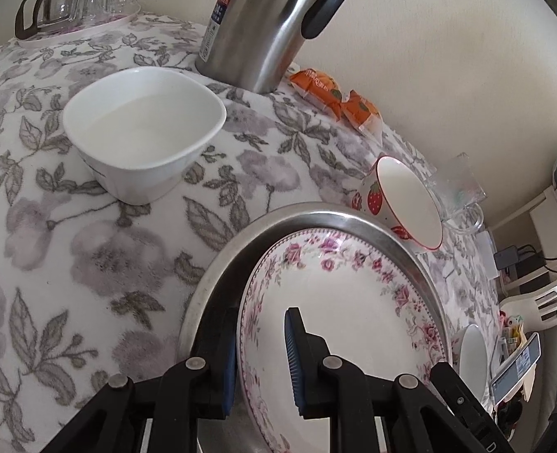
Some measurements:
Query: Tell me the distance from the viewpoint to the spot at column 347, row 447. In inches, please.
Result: Maybe 1.6 in.
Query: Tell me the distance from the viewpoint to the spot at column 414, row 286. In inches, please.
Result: Maybe 7.5 in.
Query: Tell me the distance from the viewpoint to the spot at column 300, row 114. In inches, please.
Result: Maybe 11.9 in.
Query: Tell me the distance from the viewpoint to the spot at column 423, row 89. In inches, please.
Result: Maybe 16.3 in.
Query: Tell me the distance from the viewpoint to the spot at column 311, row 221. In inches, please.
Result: Maybe 6.6 in.
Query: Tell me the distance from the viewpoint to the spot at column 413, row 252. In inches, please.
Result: Maybe 8.8 in.
